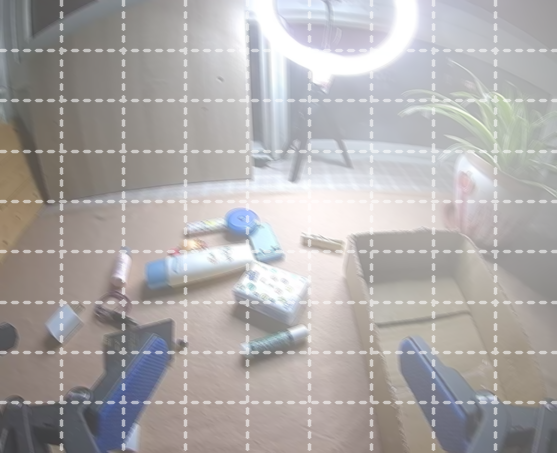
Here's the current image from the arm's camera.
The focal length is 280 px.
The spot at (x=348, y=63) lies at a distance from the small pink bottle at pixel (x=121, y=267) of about 48.4 cm.
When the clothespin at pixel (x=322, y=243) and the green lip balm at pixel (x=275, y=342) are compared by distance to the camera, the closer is the green lip balm.
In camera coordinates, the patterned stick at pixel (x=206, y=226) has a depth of 42.5 cm.
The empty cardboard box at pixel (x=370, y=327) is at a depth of 22.7 cm.
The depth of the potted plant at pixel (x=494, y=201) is 30.4 cm.
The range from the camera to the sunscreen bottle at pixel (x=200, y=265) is 33.9 cm.
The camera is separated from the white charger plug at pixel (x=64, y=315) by 27.6 cm.
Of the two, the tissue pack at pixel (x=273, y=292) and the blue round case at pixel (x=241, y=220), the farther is the blue round case.
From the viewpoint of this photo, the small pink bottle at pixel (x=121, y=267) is 35.0 cm away.
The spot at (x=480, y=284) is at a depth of 27.4 cm.
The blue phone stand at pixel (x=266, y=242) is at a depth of 40.0 cm.
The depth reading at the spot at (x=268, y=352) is 27.0 cm.
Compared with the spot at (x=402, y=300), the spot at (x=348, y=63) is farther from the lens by 10.1 cm.
